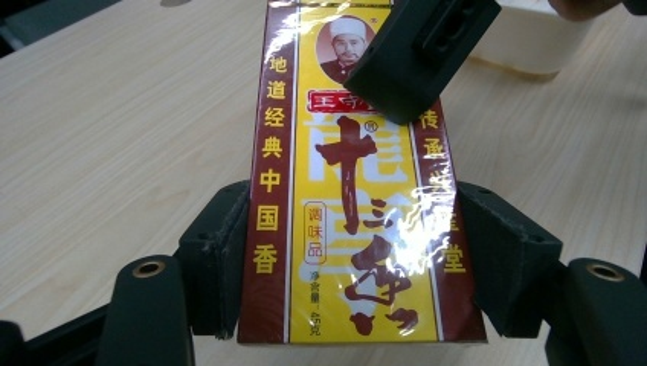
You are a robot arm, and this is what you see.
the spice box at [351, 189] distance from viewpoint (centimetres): 8.2
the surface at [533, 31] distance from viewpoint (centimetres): 22.3
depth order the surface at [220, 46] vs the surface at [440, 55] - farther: surface at [220, 46]
